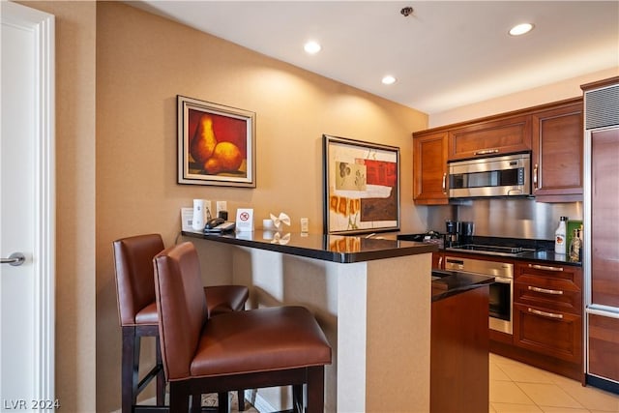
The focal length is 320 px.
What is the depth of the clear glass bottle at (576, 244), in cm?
277.3
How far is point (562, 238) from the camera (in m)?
2.943
